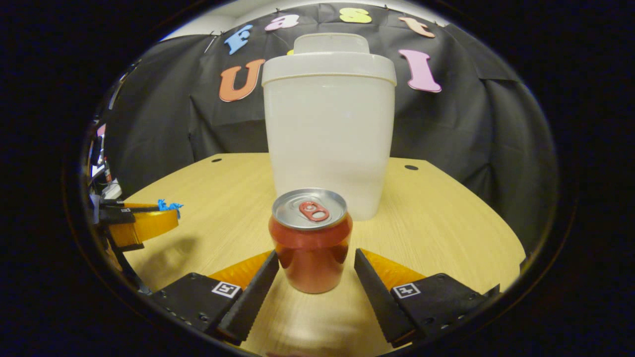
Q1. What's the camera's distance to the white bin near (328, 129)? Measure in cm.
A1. 19.5 cm

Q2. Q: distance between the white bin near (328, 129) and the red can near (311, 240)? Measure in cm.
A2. 15.8 cm

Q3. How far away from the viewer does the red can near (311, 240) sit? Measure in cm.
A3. 9.7 cm

